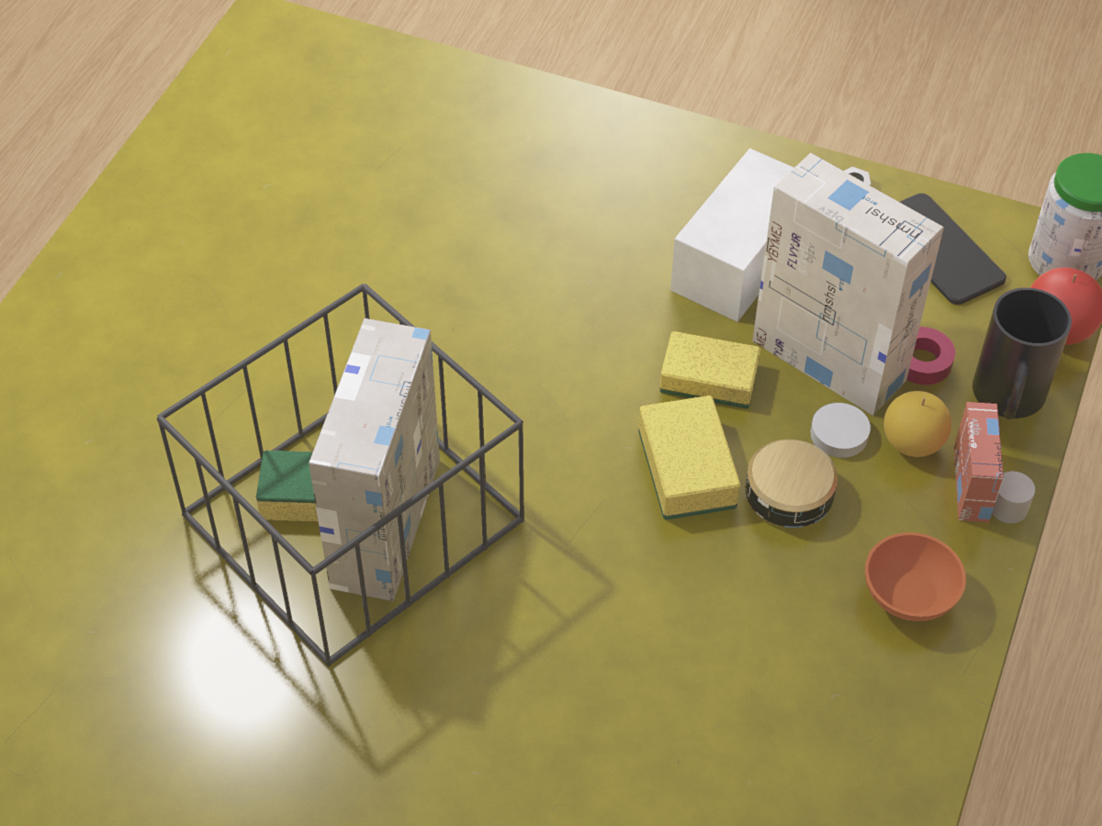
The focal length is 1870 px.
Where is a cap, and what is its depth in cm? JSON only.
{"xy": [840, 429], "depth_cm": 182.1}
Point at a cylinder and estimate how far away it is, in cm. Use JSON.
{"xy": [1014, 497], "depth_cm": 174.8}
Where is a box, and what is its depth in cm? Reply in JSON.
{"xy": [844, 282], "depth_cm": 175.1}
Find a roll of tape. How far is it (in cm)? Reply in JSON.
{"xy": [937, 366], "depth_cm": 186.5}
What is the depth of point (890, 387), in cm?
184.5
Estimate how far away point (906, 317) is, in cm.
176.1
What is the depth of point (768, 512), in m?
1.75
